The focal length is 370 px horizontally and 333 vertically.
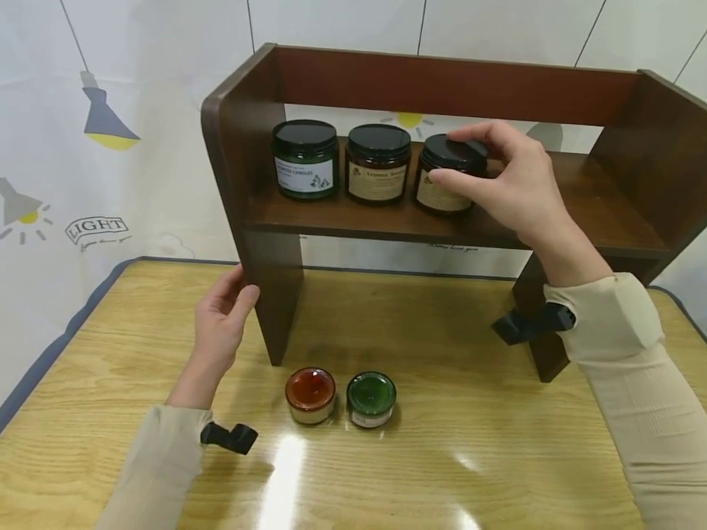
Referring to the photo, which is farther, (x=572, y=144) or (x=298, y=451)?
(x=572, y=144)

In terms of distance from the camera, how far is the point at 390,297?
63.0cm

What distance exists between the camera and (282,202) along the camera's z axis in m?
0.358

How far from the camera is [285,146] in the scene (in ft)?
1.075

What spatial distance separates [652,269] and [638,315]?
128mm

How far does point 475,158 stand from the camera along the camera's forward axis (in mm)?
320

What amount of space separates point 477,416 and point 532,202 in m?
0.356

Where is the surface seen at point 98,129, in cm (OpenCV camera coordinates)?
(-33.0, -19.5, 49.6)

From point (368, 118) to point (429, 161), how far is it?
0.200 metres

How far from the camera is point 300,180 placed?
0.335 metres

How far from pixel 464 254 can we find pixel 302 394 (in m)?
0.366

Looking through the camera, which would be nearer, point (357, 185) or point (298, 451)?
point (357, 185)

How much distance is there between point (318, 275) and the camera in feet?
2.166

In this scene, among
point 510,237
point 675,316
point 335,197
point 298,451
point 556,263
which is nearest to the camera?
point 556,263

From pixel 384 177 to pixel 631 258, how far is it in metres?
0.239

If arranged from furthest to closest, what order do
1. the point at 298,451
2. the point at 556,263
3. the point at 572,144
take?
1. the point at 572,144
2. the point at 298,451
3. the point at 556,263

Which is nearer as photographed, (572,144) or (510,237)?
(510,237)

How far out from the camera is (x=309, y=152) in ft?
1.095

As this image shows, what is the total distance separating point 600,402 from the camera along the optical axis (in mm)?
269

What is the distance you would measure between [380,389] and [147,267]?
0.495 metres

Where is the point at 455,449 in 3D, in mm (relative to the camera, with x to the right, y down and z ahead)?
(128, 257, 456)

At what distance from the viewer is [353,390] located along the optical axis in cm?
44.4

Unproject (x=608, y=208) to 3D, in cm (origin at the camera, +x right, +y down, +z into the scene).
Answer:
(25.7, -6.3, 36.1)
